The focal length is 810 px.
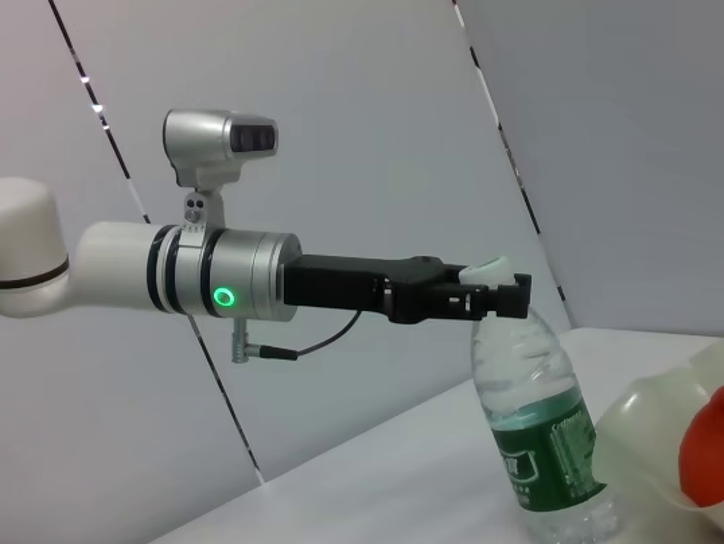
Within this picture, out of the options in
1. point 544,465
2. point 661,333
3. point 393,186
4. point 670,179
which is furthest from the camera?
point 393,186

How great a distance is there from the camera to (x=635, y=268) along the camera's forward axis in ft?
2.659

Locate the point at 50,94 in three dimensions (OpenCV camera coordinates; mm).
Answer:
(-308, -175, 834)

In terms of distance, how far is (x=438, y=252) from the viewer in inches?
36.39

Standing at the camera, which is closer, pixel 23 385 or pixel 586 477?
pixel 586 477

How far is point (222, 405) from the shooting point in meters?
0.873

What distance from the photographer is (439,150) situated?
924 millimetres

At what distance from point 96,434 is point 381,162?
0.414m

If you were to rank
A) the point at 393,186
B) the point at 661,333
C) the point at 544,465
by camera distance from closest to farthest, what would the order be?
the point at 544,465 < the point at 661,333 < the point at 393,186

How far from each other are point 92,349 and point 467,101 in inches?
19.18

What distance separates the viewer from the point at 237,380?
876mm

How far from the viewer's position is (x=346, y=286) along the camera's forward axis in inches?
19.17

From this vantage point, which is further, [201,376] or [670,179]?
[201,376]

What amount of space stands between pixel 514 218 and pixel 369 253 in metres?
0.180

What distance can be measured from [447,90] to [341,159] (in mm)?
148

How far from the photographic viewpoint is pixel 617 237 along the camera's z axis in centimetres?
82.0

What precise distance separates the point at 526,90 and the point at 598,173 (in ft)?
0.409

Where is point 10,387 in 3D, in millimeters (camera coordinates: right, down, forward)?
(-345, 114, 823)

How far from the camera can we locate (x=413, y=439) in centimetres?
79.9

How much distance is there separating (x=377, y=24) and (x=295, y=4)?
91 mm

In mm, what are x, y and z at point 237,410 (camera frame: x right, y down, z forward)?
(-133, 148, 876)

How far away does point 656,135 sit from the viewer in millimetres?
713

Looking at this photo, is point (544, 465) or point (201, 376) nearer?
point (544, 465)
